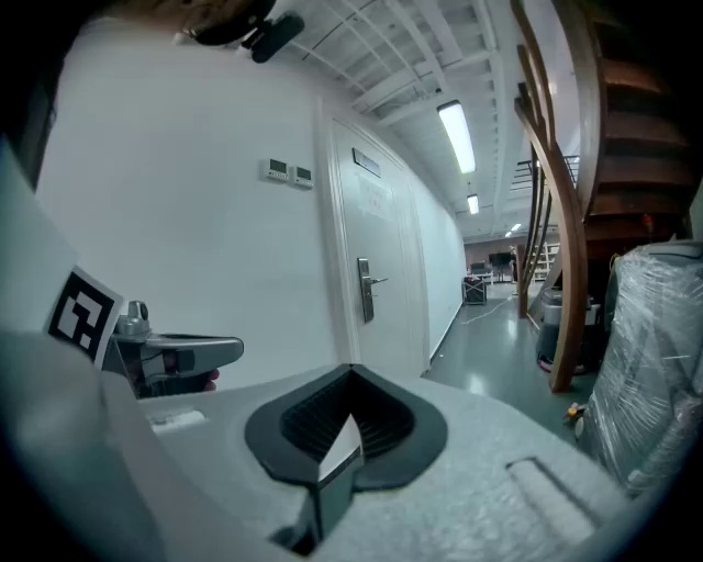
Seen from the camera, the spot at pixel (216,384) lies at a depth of 33 cm.
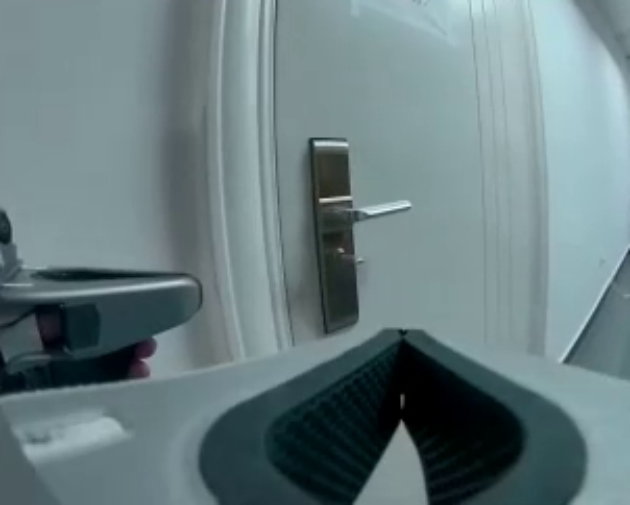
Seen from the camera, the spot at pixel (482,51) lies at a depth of 64 cm.
